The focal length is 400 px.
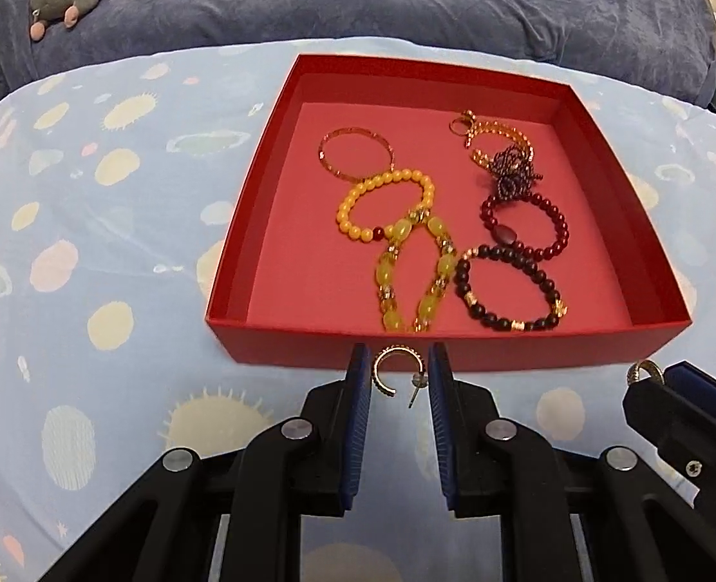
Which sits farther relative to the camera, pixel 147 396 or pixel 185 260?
pixel 185 260

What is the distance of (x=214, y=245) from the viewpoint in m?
0.24

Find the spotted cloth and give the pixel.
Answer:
(75, 245)

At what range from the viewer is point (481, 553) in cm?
14.9

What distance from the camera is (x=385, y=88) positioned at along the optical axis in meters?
0.31

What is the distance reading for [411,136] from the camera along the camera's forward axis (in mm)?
299

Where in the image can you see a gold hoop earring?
(395, 372)

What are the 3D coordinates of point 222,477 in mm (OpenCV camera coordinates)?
(-30, 41, 77)

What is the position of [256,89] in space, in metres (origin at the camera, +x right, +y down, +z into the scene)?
(-0.102, -0.190, 0.339)

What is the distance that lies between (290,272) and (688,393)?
8.11 inches

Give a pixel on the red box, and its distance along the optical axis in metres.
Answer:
[658,332], 0.160 metres

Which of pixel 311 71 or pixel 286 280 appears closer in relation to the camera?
pixel 286 280

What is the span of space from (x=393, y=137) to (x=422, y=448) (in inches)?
9.04

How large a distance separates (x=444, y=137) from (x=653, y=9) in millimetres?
1116

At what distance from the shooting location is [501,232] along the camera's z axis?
0.790 ft

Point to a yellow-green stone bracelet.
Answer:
(416, 277)

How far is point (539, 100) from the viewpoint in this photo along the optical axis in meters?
0.30

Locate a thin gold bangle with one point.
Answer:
(357, 149)

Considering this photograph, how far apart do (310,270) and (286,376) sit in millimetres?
65

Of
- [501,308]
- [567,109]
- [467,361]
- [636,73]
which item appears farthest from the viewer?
[636,73]

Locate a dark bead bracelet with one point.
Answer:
[510,293]

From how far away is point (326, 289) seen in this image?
0.735ft

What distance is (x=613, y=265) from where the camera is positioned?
233mm
